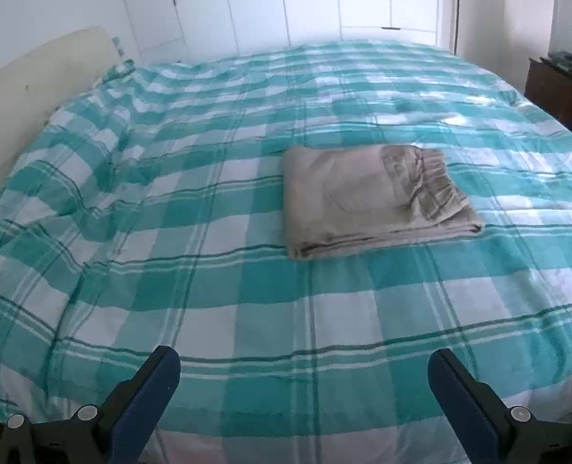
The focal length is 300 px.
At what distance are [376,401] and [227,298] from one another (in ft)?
0.747

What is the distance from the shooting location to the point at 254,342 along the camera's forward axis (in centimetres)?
32.5

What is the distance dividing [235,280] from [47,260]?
0.363m

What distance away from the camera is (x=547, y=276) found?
30.8 centimetres

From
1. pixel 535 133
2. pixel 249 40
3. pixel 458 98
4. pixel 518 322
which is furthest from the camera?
pixel 249 40

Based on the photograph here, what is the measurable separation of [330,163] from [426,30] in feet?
7.462

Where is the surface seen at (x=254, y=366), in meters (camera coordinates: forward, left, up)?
(0.299, 0.036, -0.145)

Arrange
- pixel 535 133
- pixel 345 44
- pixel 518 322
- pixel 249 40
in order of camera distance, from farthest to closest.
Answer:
pixel 249 40 > pixel 345 44 > pixel 535 133 > pixel 518 322

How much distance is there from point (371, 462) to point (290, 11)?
2.424 meters

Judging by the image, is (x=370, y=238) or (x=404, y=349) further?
(x=370, y=238)

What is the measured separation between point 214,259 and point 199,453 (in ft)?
0.910

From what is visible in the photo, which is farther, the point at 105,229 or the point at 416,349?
the point at 105,229

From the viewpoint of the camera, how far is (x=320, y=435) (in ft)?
0.760

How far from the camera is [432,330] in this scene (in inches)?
11.39

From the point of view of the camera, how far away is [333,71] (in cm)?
98.4

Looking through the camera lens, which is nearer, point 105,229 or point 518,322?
point 518,322

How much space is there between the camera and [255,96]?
36.23 inches

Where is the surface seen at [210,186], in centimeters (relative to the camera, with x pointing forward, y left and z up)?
(57.3, 15.0, 9.3)

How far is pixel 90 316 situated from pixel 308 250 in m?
0.352

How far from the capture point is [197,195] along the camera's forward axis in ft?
1.834

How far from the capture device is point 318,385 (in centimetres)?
26.7

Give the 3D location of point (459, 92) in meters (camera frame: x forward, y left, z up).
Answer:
(0.782, -0.561, 0.481)

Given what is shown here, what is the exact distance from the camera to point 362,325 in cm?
31.6
